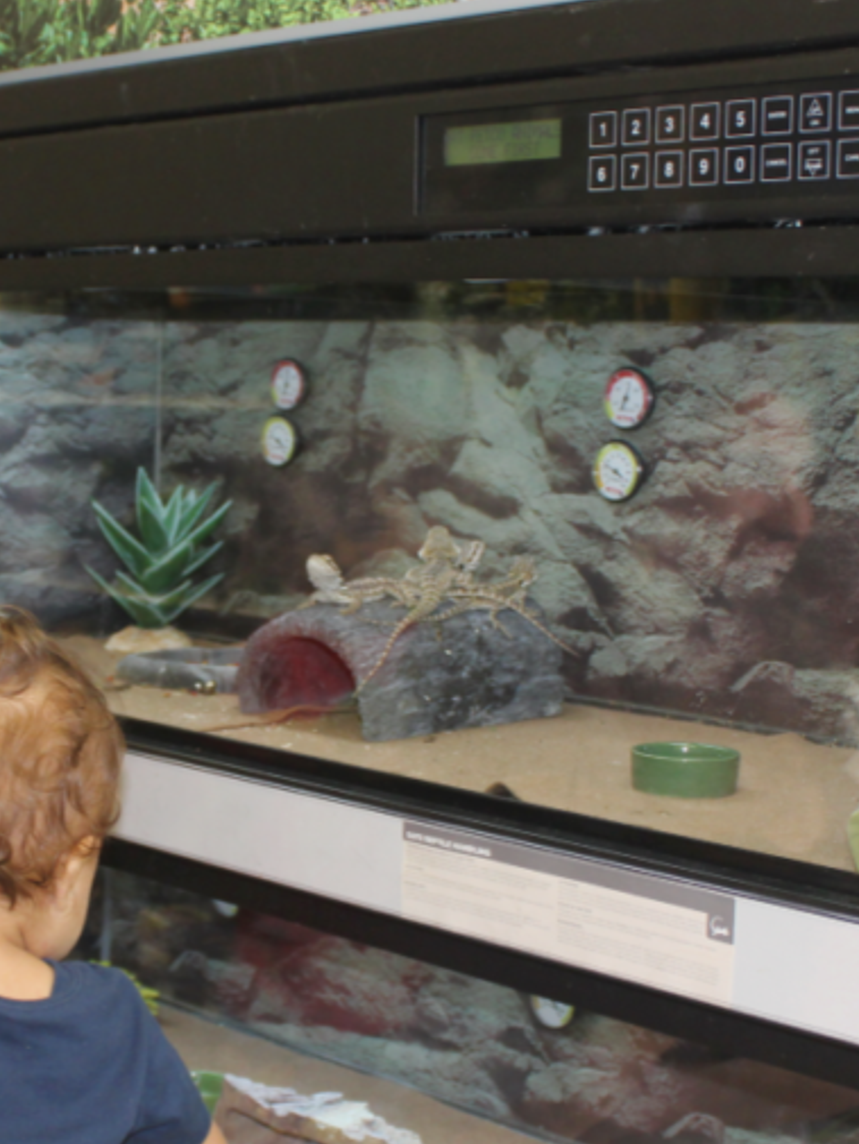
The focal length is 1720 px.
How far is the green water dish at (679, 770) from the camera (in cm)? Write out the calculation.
Edges: (630, 768), (739, 772)
Actual size ≈ 8.1 cm
Size in pixels = sqrt((739 - 630)^2 + (772 - 768)^2) = 109 px
Depth = focal length * actual size / size in pixels = 1720 * 8.1 / 109 = 127.8 cm
